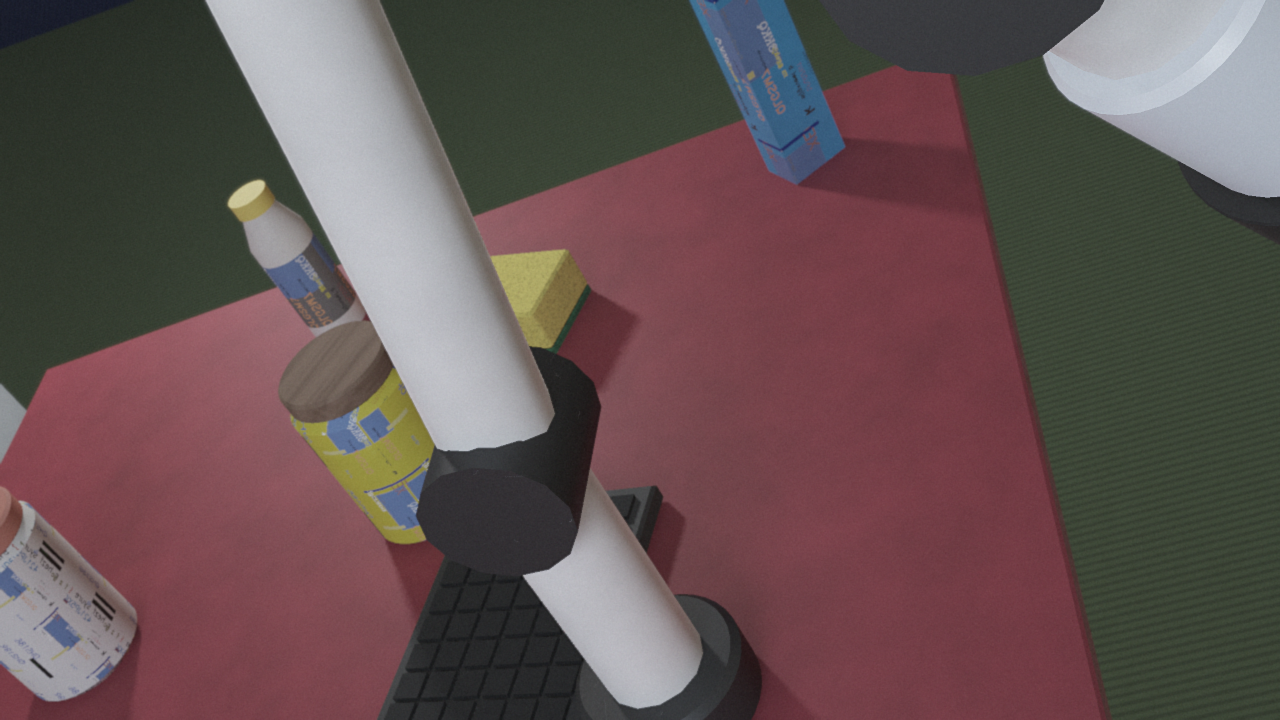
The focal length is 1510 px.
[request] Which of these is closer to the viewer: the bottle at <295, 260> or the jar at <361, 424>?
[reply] The jar
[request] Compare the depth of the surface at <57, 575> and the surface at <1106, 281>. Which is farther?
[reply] The surface at <1106, 281>
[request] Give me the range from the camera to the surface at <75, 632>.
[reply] 92.6 cm
